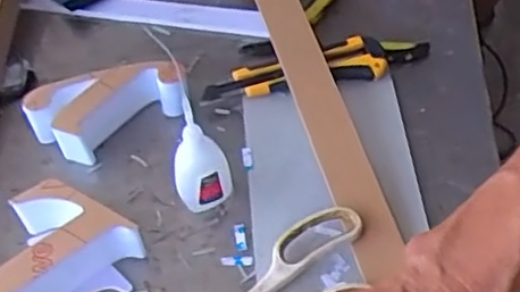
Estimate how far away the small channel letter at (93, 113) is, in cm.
64.2
